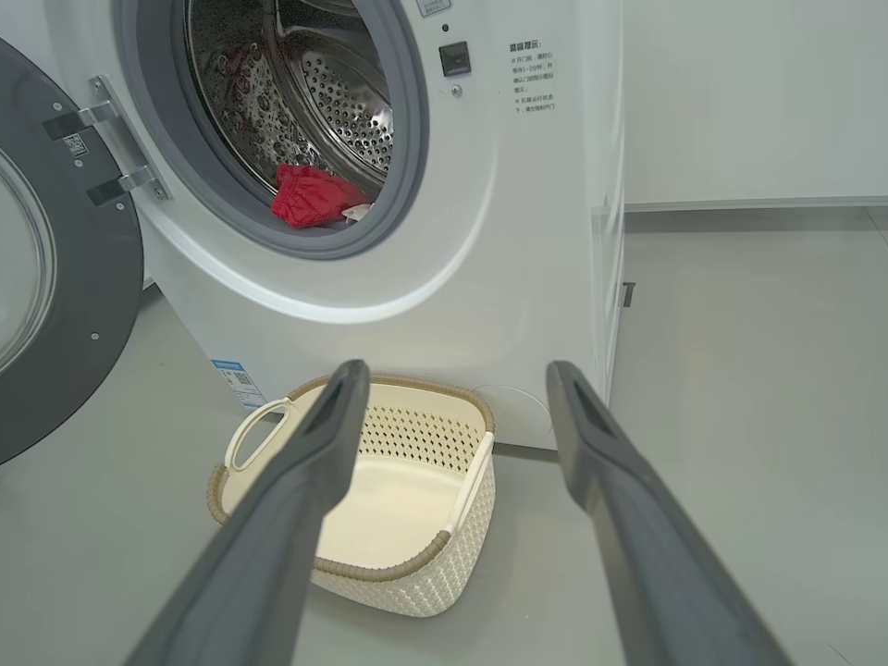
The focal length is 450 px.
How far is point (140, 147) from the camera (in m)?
0.48
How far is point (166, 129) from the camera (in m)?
0.46
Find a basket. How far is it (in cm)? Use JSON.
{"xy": [421, 593], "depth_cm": 40.4}
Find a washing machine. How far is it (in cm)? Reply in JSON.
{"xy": [495, 240], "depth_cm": 38.9}
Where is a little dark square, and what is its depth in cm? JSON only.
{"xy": [454, 56], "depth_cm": 32.5}
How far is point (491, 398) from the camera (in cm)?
52.0
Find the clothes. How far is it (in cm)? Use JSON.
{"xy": [310, 195], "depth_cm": 52.1}
